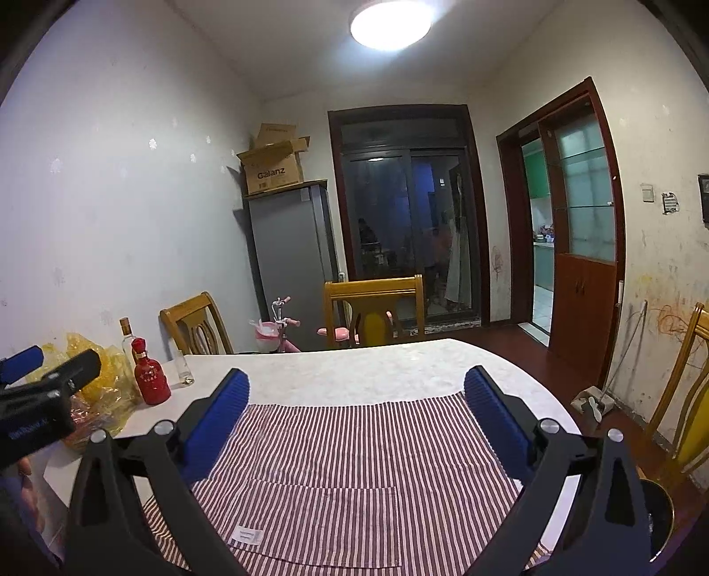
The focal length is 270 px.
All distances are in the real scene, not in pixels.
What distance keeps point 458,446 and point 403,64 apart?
2.855 m

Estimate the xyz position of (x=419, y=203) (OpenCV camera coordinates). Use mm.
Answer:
(645, -959, 2749)

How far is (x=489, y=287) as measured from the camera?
107.91 inches

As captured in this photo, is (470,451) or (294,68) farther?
(294,68)

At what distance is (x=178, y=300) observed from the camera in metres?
1.137

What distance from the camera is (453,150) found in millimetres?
2534

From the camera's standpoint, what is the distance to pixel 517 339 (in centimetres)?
237.3

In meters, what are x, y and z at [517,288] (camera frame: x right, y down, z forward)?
(1.768, -0.057, 2.671)

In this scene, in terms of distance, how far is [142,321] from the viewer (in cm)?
86.4

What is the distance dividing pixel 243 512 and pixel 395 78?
3.211 meters

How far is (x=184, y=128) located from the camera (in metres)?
1.115

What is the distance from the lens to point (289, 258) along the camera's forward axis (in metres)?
1.981

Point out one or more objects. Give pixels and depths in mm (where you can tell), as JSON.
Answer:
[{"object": "pale table", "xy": [399, 368], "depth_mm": 725}, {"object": "red-and-white striped cloth", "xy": [355, 452], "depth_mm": 429}, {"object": "cardboard box", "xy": [273, 166], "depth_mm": 1854}, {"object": "small white label", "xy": [248, 535]}, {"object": "red bottle", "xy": [151, 375], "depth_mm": 579}, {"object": "small glass", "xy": [185, 368]}]

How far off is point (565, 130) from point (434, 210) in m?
1.666

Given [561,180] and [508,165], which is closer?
[561,180]

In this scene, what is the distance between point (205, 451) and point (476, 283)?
3.104 meters

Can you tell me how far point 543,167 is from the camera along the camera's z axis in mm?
2136

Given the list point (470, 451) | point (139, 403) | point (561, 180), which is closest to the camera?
point (470, 451)
